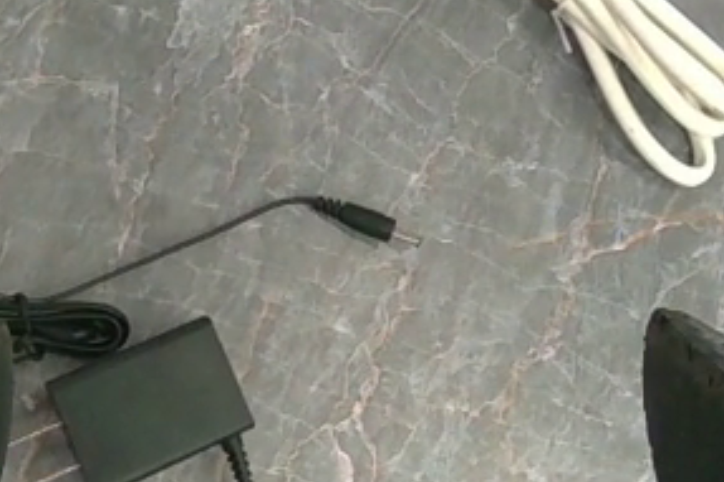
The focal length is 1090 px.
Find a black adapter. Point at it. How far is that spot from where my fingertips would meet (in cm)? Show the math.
Where the fingertips would meet: pixel (323, 339), depth ~ 14.9 cm
Black adapter: pixel (152, 402), depth ~ 29.7 cm
Ahead = object depth - fingertip depth = 29.7 - 14.9 = 14.8 cm
Right of the fingertips ~ -4.8 cm
Down from the fingertips ~ 3.6 cm
Total distance = sqrt(ahead**2 + right**2 + down**2) = sqrt(14.8**2 + (-4.8)**2 + 3.6**2) = 16.0 cm
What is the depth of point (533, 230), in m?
0.367
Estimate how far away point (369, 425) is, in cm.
33.9
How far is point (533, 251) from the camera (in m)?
0.365
